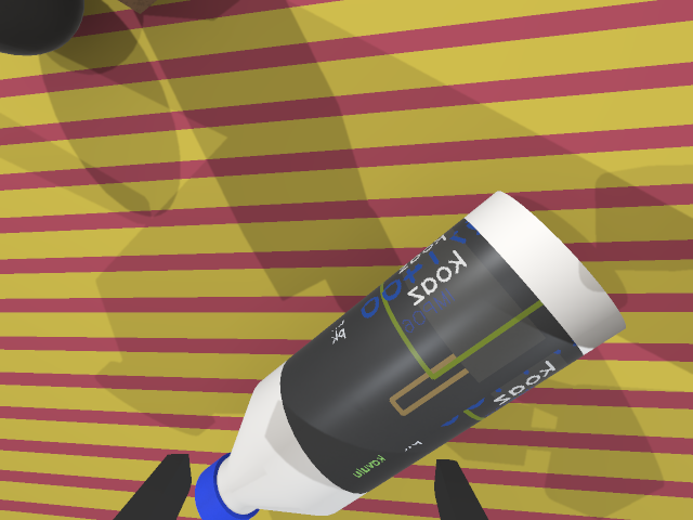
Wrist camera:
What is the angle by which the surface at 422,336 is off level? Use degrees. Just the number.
29

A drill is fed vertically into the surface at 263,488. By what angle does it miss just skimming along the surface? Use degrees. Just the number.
62

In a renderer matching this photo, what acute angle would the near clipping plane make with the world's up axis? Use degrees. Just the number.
75

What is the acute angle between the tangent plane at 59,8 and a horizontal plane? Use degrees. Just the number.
90

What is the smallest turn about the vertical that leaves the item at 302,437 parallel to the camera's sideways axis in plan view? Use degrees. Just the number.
42

